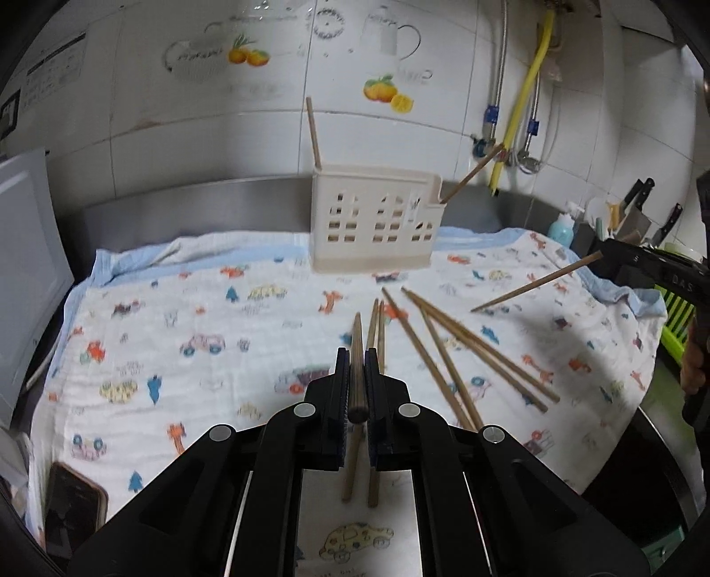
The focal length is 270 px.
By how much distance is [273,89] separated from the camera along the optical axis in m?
0.325

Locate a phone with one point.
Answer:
(73, 506)

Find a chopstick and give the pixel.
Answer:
[356, 355]

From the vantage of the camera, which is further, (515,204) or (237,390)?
(515,204)

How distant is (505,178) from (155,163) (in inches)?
29.75

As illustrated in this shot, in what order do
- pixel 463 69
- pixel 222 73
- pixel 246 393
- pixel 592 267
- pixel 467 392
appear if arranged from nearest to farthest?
1. pixel 246 393
2. pixel 467 392
3. pixel 222 73
4. pixel 463 69
5. pixel 592 267

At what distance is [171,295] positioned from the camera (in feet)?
0.986

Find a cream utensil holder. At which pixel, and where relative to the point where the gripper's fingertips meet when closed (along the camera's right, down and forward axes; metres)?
[372, 222], offset (0.019, -0.121, 0.227)

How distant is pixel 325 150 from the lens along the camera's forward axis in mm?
418

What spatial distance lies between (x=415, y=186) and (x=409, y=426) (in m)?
0.323

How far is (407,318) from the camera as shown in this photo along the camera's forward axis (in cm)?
32.3

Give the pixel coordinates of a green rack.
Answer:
(679,311)

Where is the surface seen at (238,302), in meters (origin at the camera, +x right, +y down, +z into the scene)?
(-0.145, 0.019, 0.310)

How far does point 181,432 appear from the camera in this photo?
0.166 meters

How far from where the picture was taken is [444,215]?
556 millimetres

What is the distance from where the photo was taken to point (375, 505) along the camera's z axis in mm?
148

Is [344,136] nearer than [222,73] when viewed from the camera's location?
No

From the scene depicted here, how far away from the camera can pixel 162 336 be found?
0.801 ft

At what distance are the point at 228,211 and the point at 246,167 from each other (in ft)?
0.249

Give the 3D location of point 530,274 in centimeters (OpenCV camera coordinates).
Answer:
(33.7, -2.4, 45.8)

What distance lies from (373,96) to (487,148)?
26.9 cm
